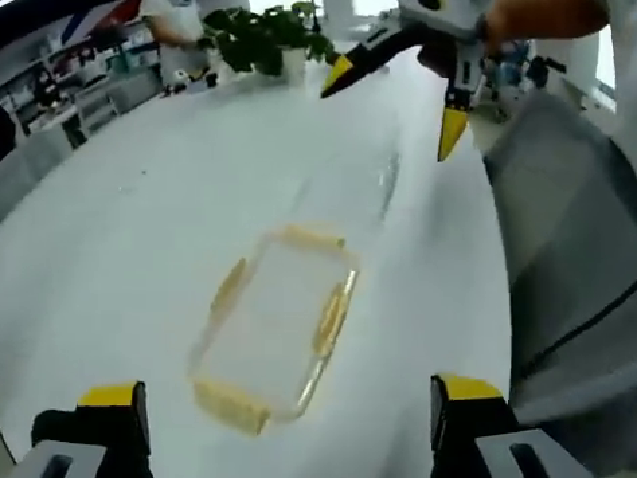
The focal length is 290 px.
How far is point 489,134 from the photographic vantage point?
87.83 inches

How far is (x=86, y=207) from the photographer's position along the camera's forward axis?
415 mm

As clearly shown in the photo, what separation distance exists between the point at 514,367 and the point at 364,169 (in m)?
0.325

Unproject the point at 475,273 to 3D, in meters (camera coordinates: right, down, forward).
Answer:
(0.168, 0.034, 0.270)

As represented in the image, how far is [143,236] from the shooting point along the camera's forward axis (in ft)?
1.114

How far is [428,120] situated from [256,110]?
39.9cm

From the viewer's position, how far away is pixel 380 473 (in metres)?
0.150

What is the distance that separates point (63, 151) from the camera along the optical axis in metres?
1.718

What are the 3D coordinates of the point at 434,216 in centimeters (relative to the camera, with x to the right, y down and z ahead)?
(14.4, -2.8, 33.2)

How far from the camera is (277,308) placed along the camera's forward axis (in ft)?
0.841

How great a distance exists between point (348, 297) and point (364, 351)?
0.055 m

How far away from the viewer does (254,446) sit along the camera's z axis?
169 mm

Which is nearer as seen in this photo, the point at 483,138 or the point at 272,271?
the point at 272,271

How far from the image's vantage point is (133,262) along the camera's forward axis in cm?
30.6

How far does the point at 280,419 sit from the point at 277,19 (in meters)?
0.928

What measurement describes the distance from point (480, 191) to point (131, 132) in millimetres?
893

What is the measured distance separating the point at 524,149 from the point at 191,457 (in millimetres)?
564

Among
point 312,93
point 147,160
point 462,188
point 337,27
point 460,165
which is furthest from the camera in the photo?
point 337,27

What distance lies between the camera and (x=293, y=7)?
695 mm

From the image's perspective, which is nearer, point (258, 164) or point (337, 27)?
point (258, 164)

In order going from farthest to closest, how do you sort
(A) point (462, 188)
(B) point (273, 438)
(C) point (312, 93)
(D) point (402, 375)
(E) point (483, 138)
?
(E) point (483, 138) → (C) point (312, 93) → (A) point (462, 188) → (D) point (402, 375) → (B) point (273, 438)

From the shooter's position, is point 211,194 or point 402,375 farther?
point 211,194

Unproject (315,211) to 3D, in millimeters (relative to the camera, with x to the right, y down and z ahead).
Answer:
(-4, -34, 349)
